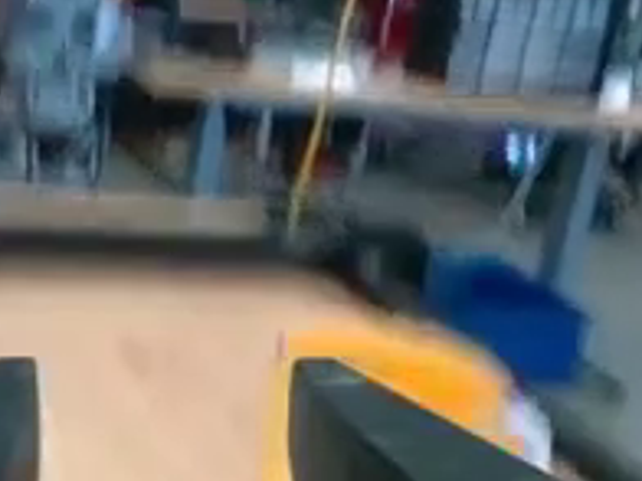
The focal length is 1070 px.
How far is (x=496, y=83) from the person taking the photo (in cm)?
312.9

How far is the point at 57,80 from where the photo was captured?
2457 mm

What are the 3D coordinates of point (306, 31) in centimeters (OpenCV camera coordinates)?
(-5.5, -59.6, 306.8)

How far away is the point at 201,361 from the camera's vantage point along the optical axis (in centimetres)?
65.8

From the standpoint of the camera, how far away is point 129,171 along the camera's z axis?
12.591 ft

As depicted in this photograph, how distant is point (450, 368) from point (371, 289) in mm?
380

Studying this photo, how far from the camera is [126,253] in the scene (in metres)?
0.792

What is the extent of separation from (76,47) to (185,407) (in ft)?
6.581

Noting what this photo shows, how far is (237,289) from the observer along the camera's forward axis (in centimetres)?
80.9

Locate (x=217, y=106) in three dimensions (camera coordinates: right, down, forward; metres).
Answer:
(-0.287, -0.365, 2.881)

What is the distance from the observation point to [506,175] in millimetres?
5892

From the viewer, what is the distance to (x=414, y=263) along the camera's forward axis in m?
0.900

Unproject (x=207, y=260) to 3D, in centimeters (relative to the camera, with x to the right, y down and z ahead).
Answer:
(-8.9, 1.5, 82.0)

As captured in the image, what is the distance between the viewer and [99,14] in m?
2.461
